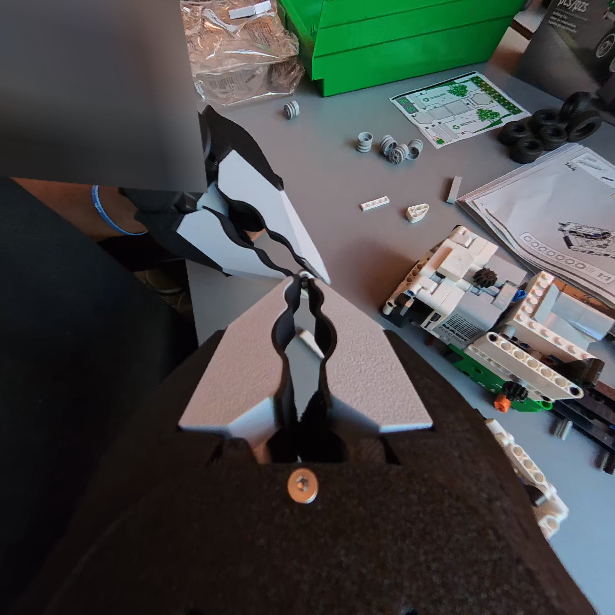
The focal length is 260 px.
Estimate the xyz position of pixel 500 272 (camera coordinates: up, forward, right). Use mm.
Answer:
(25, 180, 135)

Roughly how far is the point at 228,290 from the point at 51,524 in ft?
0.621

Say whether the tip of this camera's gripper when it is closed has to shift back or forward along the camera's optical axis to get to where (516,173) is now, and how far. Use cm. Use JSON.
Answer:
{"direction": "forward", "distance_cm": 14.5}

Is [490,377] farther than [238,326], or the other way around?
[490,377]

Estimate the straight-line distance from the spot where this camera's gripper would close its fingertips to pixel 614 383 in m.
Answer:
0.264

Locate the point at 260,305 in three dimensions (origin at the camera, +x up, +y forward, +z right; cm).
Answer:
(0.1, 10.9, -2.0)

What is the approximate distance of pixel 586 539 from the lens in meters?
0.169

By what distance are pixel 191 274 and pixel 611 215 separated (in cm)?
42.9

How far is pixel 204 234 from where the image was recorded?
0.549 feet

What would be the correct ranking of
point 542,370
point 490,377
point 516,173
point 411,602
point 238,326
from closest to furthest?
point 411,602
point 238,326
point 542,370
point 490,377
point 516,173

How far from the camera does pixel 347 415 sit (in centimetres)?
6.8

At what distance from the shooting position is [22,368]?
5.77 inches

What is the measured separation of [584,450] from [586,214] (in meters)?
0.231

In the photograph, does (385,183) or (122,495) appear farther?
(385,183)

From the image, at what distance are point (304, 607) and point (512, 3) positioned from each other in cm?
58.2

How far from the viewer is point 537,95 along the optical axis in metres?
0.355

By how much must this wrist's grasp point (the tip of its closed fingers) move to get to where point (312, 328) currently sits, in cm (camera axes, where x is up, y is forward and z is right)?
(-3.4, 8.5, 0.6)

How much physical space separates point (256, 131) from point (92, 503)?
1.349ft

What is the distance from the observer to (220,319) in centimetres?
24.4

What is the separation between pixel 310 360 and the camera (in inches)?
8.89

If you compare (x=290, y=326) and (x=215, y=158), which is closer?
(x=290, y=326)

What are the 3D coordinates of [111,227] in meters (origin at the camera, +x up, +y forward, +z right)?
(0.086, 0.278, -0.211)

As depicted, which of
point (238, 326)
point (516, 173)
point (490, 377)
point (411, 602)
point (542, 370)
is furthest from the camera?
point (516, 173)

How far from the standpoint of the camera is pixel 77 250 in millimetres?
205

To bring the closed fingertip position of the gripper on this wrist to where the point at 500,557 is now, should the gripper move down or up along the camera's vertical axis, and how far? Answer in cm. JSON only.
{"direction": "down", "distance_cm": 5.5}

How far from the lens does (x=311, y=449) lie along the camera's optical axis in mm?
194

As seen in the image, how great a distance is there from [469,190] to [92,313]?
38.8cm
